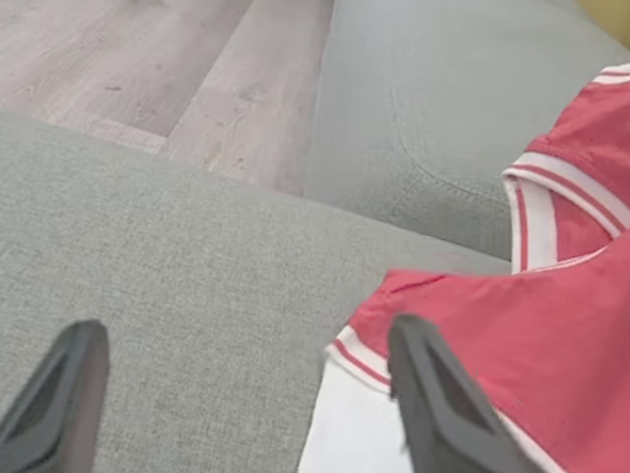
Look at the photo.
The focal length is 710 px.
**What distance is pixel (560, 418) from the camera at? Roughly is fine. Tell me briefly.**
About 29 centimetres.

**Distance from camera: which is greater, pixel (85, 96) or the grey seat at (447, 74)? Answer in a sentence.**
The farther one is pixel (85, 96).

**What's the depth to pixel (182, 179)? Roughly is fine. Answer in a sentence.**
Its depth is about 43 centimetres.

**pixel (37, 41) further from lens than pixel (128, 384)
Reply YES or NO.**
YES.

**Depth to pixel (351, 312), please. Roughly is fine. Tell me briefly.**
About 34 centimetres from the camera.

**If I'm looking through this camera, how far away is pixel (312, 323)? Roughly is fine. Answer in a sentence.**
The depth is 32 centimetres.

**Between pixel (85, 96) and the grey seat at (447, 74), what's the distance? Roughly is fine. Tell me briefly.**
About 76 centimetres.

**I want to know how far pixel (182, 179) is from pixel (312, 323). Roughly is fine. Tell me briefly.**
About 15 centimetres apart.

